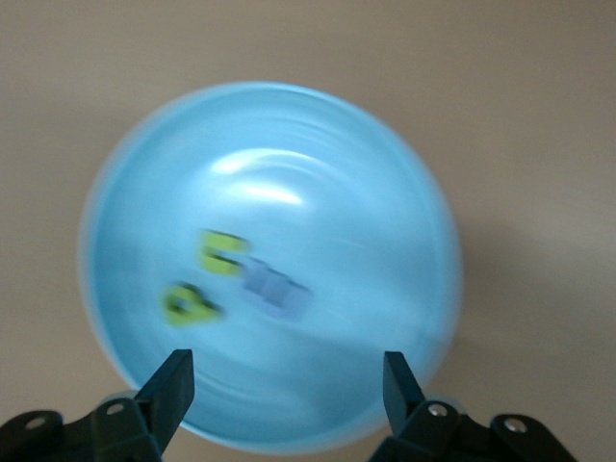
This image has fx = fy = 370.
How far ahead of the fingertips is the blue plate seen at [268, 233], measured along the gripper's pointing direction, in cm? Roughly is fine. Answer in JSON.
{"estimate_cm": 6}
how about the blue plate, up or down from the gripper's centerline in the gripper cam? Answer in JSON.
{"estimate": "up"}
